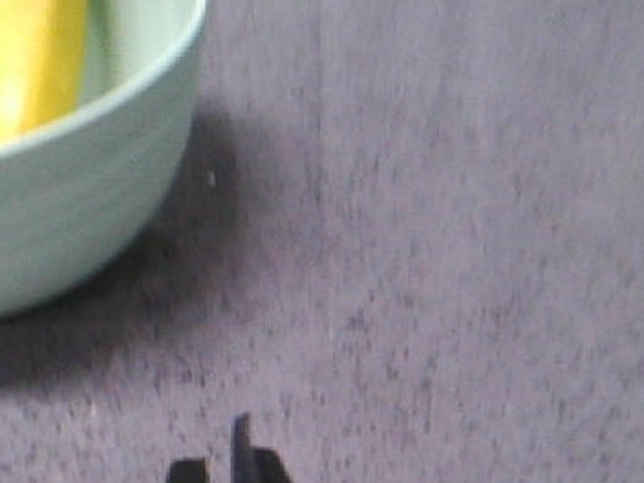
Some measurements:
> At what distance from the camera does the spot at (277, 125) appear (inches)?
17.0 inches.
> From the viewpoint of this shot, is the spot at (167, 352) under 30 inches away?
Yes.
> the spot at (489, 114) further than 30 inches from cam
No.
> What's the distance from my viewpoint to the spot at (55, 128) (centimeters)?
24.0 centimeters.
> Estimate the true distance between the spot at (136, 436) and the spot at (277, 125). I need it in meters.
0.195 meters.
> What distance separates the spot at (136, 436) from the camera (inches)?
11.0 inches.
